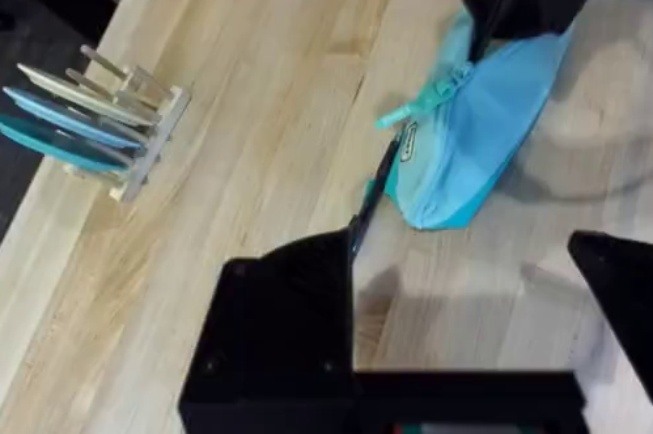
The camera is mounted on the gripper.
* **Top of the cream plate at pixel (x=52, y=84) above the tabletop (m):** 0.121
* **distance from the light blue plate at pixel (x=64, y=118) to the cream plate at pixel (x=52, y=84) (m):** 0.029
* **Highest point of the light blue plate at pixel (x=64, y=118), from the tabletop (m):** 0.120
